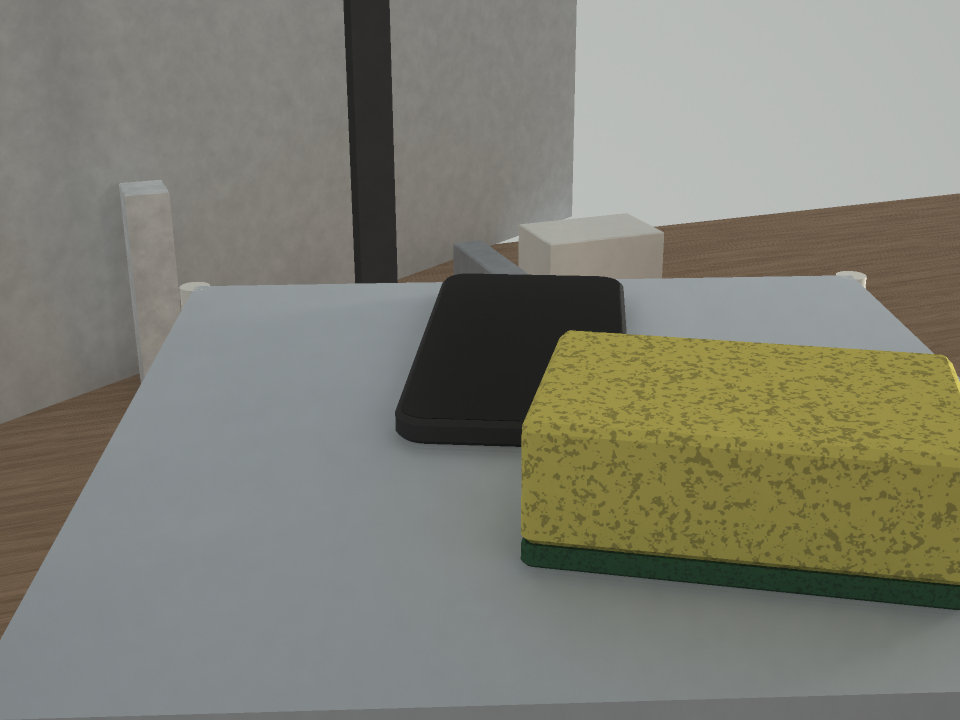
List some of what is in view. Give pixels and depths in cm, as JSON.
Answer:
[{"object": "sponge", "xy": [746, 467], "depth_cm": 28.7}]

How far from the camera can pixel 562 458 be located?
295 millimetres

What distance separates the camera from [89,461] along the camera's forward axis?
3.661m

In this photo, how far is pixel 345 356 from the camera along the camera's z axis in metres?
0.443

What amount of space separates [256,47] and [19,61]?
927mm

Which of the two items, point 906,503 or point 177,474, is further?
point 177,474

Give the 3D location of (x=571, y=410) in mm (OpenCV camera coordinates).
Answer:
(22, 12, 302)

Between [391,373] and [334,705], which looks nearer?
[334,705]

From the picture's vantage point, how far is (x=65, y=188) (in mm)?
3912

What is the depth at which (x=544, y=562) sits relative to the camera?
0.306 meters

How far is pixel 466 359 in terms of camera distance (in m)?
0.417

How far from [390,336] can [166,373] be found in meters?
0.082

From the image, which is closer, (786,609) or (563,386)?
(786,609)

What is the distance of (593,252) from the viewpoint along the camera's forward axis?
360.1cm

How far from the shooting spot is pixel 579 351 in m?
0.339

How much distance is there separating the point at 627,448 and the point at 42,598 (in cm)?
14.1

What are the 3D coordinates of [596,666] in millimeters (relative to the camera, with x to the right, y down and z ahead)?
(25, 65, 270)
